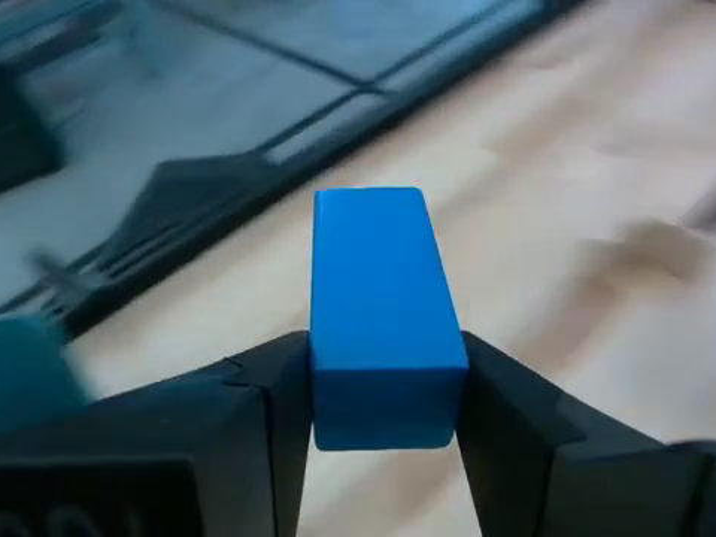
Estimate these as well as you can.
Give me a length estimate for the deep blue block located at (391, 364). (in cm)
6.4
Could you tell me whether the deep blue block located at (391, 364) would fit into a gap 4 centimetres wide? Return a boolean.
true
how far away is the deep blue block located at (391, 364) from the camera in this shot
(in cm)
8.8
